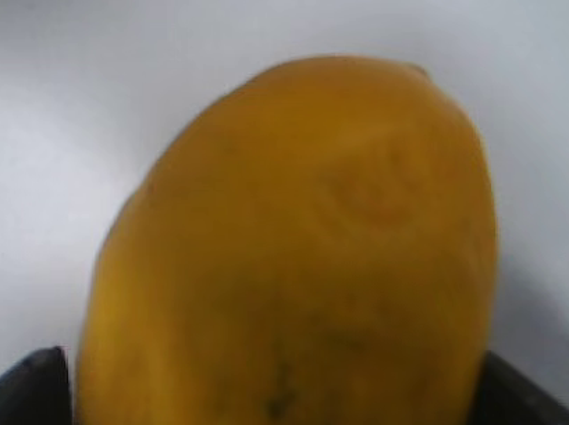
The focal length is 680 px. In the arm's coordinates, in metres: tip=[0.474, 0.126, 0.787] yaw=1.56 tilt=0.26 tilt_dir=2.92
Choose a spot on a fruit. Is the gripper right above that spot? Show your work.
Fruit: pixel (267, 385)
Going straight down, the gripper lands at: (262, 404)
Error right in the picture ≈ -0.003 m
Error up in the picture ≈ 0.017 m
Picture right, in the arm's axes = (cos(yaw), sin(yaw)) = (cos(1.56), sin(1.56)) = (0.011, 1.000)
Picture up, in the arm's axes = (-sin(yaw), cos(yaw)) = (-1.000, 0.011)
Move = error right * picture right + error up * picture up = -0.003 * (0.011, 1.000) + 0.017 * (-1.000, 0.011) = (-0.017, -0.003) m
New position = tip + move = (0.474, 0.126) + (-0.017, -0.003) = (0.457, 0.123) m
Length of the move = sqrt((-0.017)^2 + (-0.003)^2) = 0.017 m
Lined up (within 0.02 m)? 0.017 < 0.02, so yes
